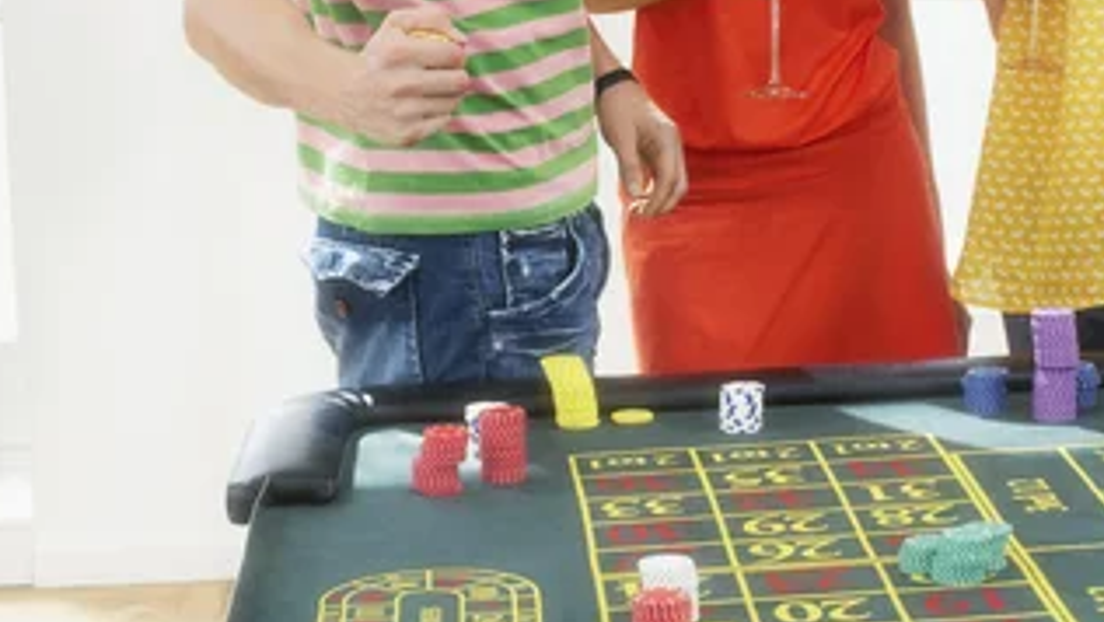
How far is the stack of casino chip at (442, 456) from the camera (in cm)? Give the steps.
Endpoints: (439, 423), (439, 497)
True size ≈ 5.9 cm
Size in pixels = 497 − 423 = 74 px
Focal length ≈ 2500 px
Distance from the camera = focal length × true size / size in pixels = 2500 × 5.9 / 74 = 199.3 cm
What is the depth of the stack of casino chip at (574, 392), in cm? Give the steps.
Endpoints: (562, 353), (582, 431)
True size ≈ 7.0 cm
Size in pixels = √((582 − 562)² + (431 − 353)²) = 81 px
Distance from the camera = focal length × true size / size in pixels = 2500 × 7.0 / 81 = 216.0 cm
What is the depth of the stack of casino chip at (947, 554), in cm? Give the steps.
Endpoints: (897, 564), (1012, 540)
True size ≈ 8.2 cm
Size in pixels = √((1012 − 897)² + (564 − 540)²) = 117 px
Distance from the camera = focal length × true size / size in pixels = 2500 × 8.2 / 117 = 175.2 cm
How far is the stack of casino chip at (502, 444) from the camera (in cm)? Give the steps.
Endpoints: (502, 403), (503, 486)
True size ≈ 6.8 cm
Size in pixels = √((503 − 502)² + (486 − 403)²) = 83 px
Distance from the camera = focal length × true size / size in pixels = 2500 × 6.8 / 83 = 204.8 cm
